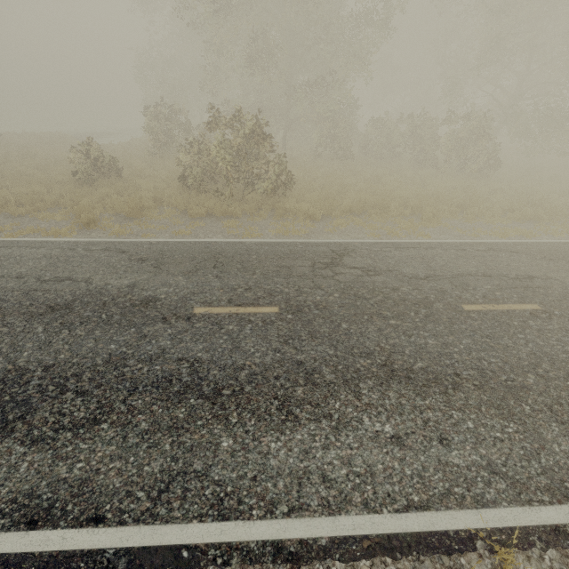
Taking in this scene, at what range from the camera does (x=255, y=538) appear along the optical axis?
10.1 feet

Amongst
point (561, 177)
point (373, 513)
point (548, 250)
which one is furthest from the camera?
point (561, 177)

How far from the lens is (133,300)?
20.3 ft

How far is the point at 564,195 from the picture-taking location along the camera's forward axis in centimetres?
1423

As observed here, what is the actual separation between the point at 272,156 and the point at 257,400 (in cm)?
1758

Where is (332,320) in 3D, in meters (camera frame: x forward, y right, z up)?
(5.82, 0.97, -0.74)

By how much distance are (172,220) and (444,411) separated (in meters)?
10.2

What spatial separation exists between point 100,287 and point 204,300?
2507mm

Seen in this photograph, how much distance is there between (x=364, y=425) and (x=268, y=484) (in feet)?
5.03

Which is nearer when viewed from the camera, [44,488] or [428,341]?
[44,488]

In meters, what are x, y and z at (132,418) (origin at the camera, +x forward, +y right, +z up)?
(4.06, -2.18, -1.91)

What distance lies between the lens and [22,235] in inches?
361

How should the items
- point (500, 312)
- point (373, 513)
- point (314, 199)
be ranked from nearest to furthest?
point (373, 513) → point (500, 312) → point (314, 199)

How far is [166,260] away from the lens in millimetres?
7758

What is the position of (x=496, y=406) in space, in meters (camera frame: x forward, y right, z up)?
(4.36, 3.25, -1.87)

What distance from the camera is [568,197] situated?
44.5 feet

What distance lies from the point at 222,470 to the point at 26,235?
33.9ft

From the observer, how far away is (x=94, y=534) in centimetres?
306

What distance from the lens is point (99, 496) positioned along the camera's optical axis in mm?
3326

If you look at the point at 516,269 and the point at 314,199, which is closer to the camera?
the point at 516,269

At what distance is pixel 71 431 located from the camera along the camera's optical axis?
3.89 meters
